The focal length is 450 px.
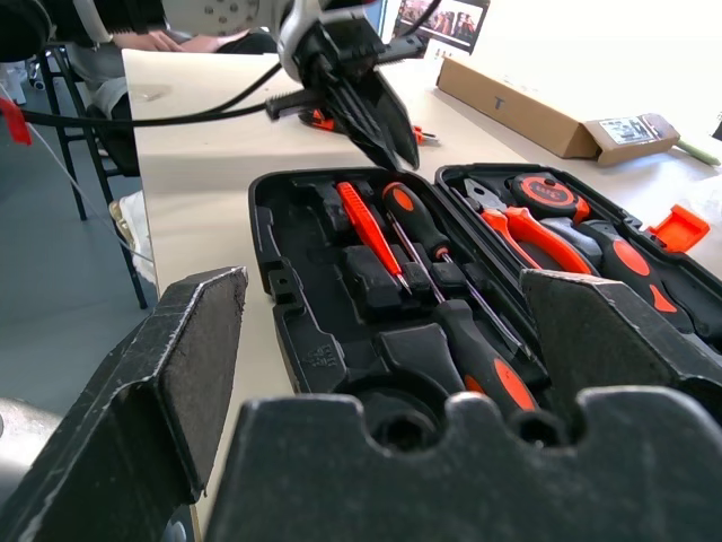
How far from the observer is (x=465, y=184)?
14.30 inches

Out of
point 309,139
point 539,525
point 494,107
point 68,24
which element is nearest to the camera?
point 539,525

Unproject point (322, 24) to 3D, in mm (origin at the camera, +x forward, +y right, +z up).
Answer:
(275, -20, 152)

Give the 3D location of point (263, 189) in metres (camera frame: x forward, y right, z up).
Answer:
(0.292, -0.059, 0.052)

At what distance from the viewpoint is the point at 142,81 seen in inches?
20.08

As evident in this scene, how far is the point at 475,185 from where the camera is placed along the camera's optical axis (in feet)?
1.207

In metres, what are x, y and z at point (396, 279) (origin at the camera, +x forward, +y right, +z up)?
(0.260, 0.025, -0.006)

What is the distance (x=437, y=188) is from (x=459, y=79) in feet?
1.254

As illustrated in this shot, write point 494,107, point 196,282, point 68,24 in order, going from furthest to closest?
point 494,107 > point 68,24 > point 196,282

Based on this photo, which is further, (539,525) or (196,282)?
(196,282)

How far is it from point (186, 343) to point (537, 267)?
256mm

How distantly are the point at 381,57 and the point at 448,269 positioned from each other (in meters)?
0.146

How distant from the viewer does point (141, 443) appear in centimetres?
5.9

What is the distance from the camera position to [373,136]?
0.313 m

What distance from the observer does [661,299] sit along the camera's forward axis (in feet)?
0.901

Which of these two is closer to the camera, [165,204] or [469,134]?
[165,204]

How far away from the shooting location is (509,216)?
333mm

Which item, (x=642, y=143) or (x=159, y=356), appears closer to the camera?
(x=159, y=356)

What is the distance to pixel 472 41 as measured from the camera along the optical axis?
1.039 meters

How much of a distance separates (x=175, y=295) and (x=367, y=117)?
26.4cm

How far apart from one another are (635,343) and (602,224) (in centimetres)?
33.2

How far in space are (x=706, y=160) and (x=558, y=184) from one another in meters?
0.368

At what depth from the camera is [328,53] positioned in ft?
0.921
